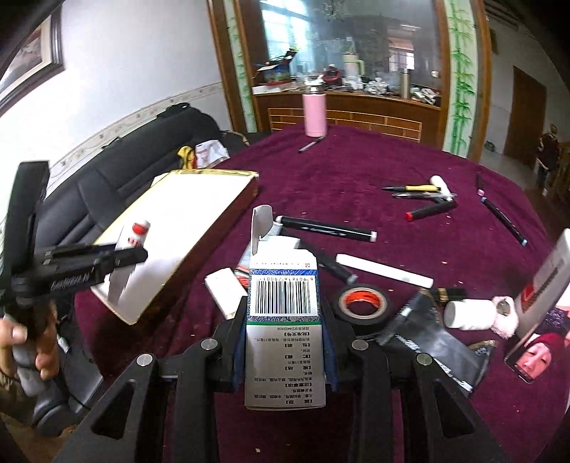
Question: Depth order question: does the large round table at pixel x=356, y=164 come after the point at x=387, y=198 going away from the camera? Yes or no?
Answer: Yes.

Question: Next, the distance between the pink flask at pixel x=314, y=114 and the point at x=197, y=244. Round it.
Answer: Best guess: 53 centimeters.

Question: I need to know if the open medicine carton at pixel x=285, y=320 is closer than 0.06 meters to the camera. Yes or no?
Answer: No.

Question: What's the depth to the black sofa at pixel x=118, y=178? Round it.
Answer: 89 centimeters or so.

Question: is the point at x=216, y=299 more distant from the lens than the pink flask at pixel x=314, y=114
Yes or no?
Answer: No.

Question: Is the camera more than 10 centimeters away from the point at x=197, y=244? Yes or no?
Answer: Yes.

